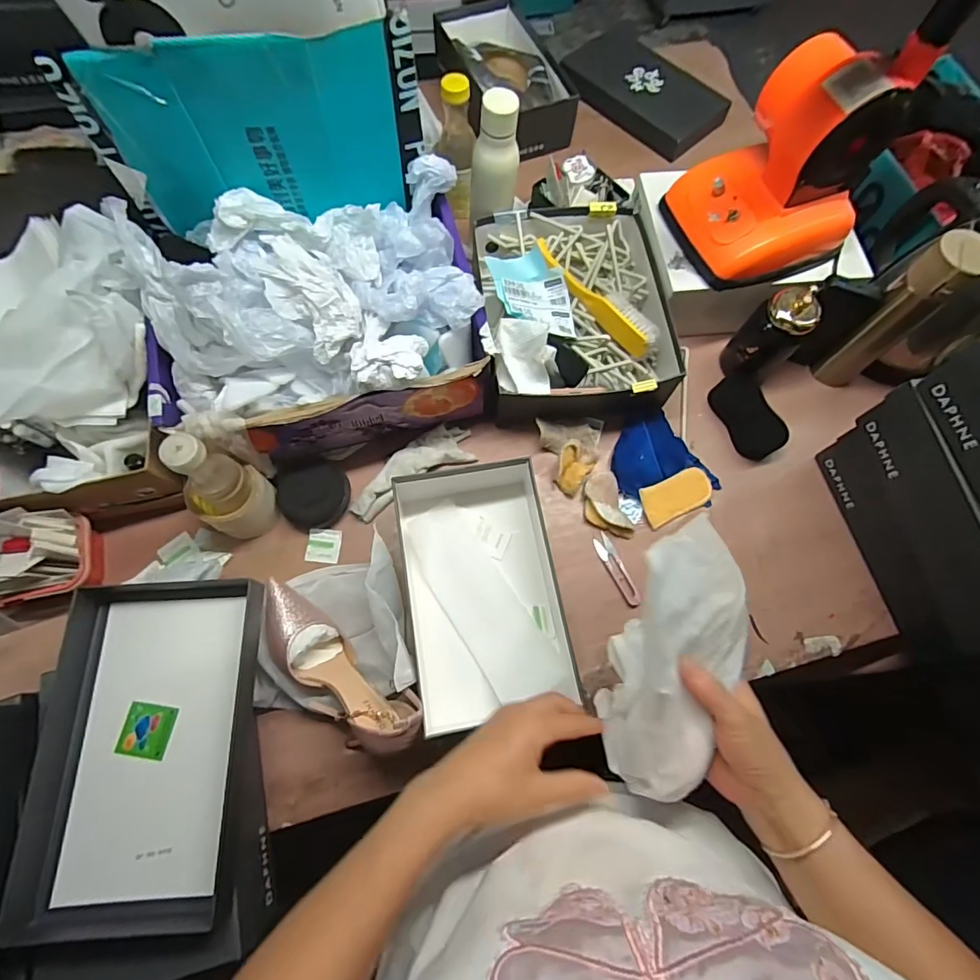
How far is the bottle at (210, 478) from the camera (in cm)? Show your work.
Opposite edges: (159, 458), (276, 519)
Physical span parallel to the image plane ≈ 15.7 cm
Apparent span = √((276 − 159)² + (519 − 458)²) = 132 px
Focal length ≈ 490 px
Distance = focal length × physical span ÷ apparent span = 490 × 15.7 ÷ 132 = 58.3 cm
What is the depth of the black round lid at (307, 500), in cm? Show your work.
Opposite edges: (275, 495), (351, 495)
Physical span parallel to the image plane ≈ 10.2 cm
Apparent span = 351 − 275 = 76 px
Distance = focal length × physical span ÷ apparent span = 490 × 10.2 ÷ 76 = 65.8 cm
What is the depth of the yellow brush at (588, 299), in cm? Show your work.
Opposite edges: (537, 245), (649, 350)
Physical span parallel to the image plane ≈ 22.1 cm
Apparent span = √((649 − 537)² + (350 − 245)²) = 154 px
Distance = focal length × physical span ÷ apparent span = 490 × 22.1 ÷ 154 = 70.3 cm
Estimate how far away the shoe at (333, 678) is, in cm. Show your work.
Opposite edges: (264, 597), (418, 734)
Physical span parallel to the image plane ≈ 23.1 cm
Apparent span = √((418 − 264)² + (734 − 597)²) = 206 px
Distance = focal length × physical span ÷ apparent span = 490 × 23.1 ÷ 206 = 54.9 cm
